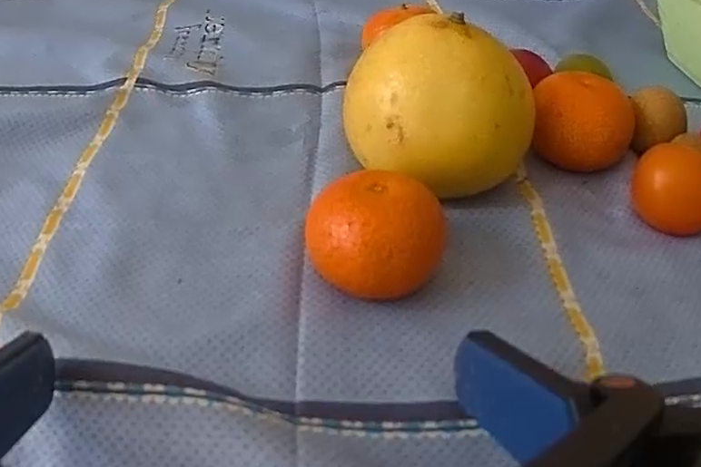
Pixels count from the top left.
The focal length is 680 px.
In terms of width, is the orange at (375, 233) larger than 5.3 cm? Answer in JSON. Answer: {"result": false}
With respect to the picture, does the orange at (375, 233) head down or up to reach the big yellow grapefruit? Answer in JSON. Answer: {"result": "up"}
